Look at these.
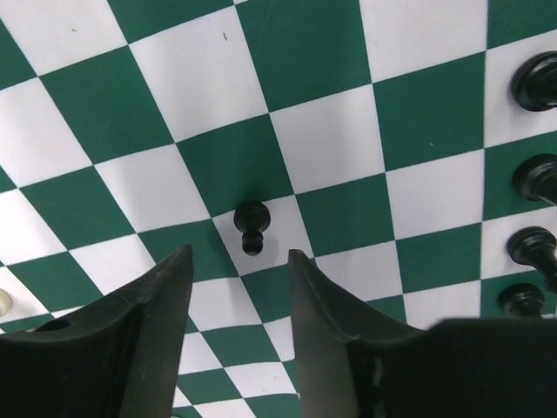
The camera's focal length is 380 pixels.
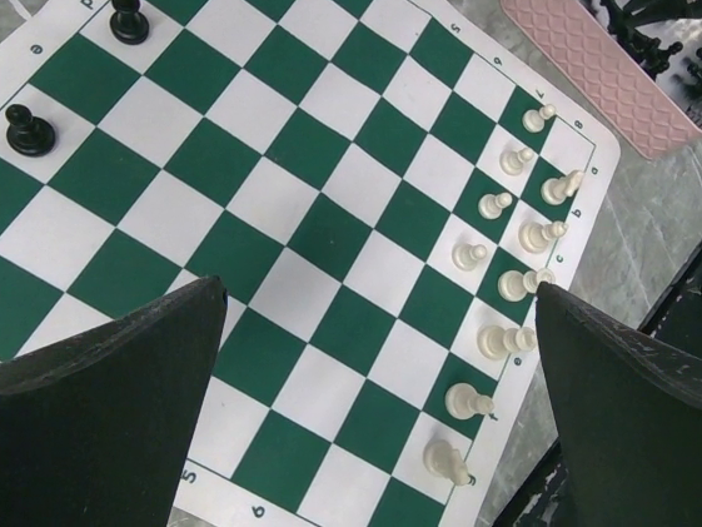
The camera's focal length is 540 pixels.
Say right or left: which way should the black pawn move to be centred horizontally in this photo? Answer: right
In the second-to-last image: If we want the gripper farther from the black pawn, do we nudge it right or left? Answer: left
